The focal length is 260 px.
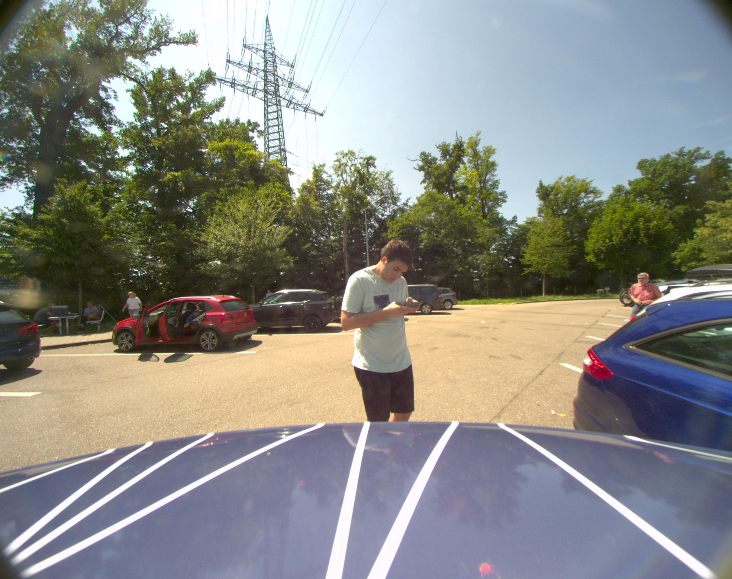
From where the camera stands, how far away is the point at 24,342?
539cm

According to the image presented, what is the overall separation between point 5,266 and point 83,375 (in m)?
18.4

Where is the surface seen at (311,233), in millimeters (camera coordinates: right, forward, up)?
(-4994, 24172, 5211)

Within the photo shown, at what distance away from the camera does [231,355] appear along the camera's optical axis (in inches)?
278

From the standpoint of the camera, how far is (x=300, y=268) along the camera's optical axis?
2308 centimetres

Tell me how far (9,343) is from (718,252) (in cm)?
2925

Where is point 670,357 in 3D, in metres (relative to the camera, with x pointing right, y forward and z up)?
(1.70, 1.43, -0.38)

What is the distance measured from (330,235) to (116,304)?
1908 cm

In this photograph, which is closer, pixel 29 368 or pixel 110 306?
pixel 29 368

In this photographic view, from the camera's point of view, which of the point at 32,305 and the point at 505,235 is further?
the point at 505,235

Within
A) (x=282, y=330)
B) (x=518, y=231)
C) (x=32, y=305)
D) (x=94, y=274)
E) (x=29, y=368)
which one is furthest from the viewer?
(x=518, y=231)

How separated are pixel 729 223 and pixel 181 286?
1337 inches

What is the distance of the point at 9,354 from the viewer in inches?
204

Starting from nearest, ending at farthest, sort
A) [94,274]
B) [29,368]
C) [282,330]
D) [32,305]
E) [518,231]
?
[29,368]
[282,330]
[94,274]
[32,305]
[518,231]

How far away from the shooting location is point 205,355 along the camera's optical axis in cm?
684

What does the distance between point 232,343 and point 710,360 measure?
7.80 meters

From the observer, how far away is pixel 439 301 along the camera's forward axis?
48.1 feet

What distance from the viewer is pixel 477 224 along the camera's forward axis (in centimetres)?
3183

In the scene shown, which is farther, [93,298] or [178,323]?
[93,298]

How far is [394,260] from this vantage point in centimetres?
2701

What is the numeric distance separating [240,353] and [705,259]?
2439 centimetres

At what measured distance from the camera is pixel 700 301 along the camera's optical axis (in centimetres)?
322

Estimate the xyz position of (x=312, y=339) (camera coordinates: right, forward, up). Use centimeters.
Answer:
(-180, 891, -170)
